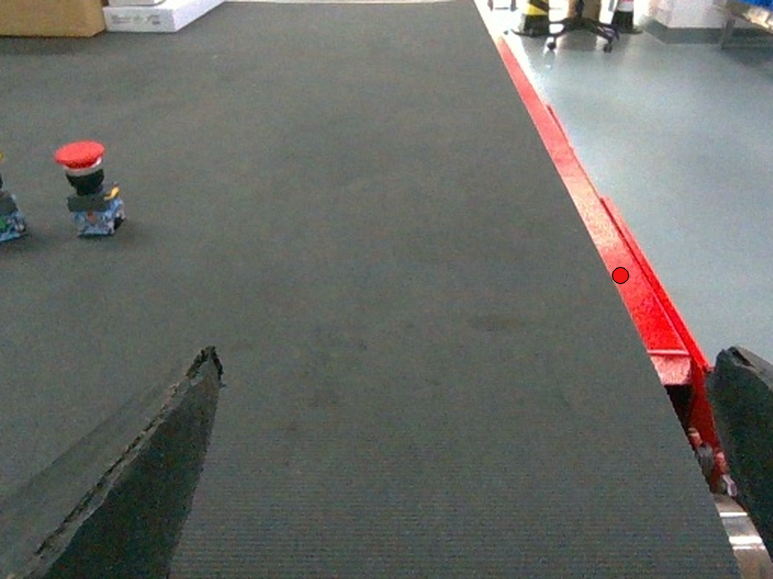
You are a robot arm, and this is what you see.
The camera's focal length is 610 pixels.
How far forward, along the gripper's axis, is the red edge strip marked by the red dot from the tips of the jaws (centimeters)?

33.5

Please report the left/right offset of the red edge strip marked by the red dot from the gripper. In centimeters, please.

right 16.3

